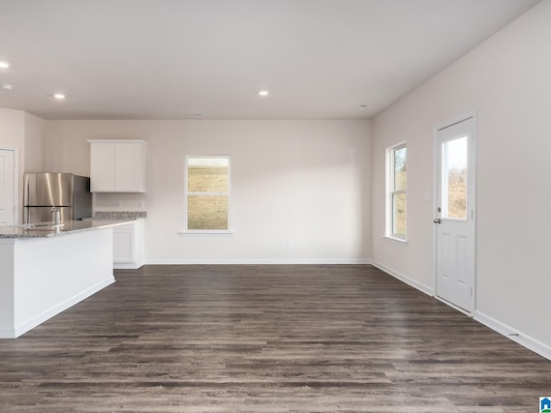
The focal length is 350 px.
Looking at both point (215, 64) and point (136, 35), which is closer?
point (136, 35)

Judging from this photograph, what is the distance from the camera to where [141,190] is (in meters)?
6.16

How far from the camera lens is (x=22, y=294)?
3.07m

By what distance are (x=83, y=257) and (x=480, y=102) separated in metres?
4.68

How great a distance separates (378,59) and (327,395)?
10.8 feet

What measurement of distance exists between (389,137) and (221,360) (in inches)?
180

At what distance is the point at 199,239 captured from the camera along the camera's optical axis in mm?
6553

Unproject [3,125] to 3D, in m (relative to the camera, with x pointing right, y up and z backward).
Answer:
(-4.43, 1.33, -5.63)

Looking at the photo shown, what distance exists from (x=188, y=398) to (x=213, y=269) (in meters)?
4.08

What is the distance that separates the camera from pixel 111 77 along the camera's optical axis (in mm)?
4271

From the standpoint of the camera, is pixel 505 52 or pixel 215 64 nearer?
pixel 505 52

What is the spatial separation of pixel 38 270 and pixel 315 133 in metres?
4.88

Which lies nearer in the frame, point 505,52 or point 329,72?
point 505,52

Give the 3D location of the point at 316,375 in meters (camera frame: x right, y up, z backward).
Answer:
(0.27, -1.12, -2.30)

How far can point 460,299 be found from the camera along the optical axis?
3.77 meters

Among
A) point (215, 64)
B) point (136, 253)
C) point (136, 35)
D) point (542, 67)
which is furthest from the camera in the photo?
point (136, 253)

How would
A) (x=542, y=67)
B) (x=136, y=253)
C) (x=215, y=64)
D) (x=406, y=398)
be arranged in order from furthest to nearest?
(x=136, y=253) → (x=215, y=64) → (x=542, y=67) → (x=406, y=398)

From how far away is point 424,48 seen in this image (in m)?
3.50

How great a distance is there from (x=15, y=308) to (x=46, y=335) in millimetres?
349

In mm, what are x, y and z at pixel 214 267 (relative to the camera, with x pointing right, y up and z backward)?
(-1095, -1091, -6241)

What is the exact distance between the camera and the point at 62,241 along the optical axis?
370 centimetres

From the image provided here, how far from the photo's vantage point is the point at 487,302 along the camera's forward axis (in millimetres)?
3315

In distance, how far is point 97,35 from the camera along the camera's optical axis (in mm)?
3184
